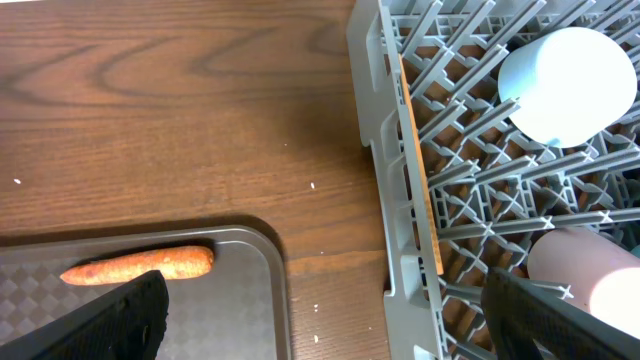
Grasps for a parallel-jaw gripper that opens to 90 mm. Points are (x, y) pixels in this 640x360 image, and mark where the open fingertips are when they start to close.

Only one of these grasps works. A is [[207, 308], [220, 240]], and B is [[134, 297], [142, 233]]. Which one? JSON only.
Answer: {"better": "B", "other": "off_balance"}

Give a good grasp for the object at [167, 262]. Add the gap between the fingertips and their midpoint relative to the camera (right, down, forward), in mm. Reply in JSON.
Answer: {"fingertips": [[141, 286], [143, 240]], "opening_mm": 42, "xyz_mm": [-165, 80, 304]}

